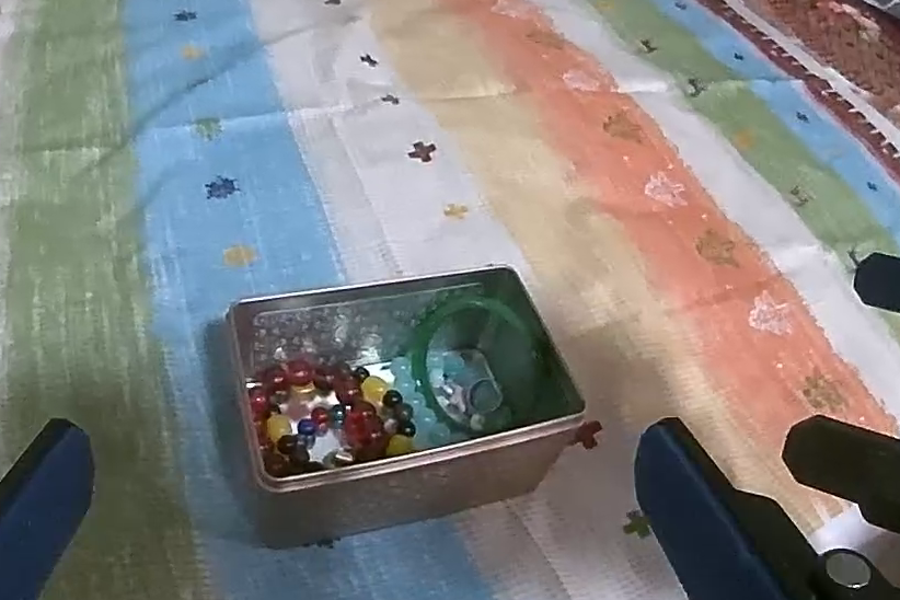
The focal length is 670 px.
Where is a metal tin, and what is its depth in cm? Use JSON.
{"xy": [407, 486], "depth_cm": 26.3}
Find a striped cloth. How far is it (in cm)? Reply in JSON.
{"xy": [90, 130], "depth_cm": 45.9}
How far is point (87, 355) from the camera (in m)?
0.331
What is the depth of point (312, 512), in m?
0.256
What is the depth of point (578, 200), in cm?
46.5
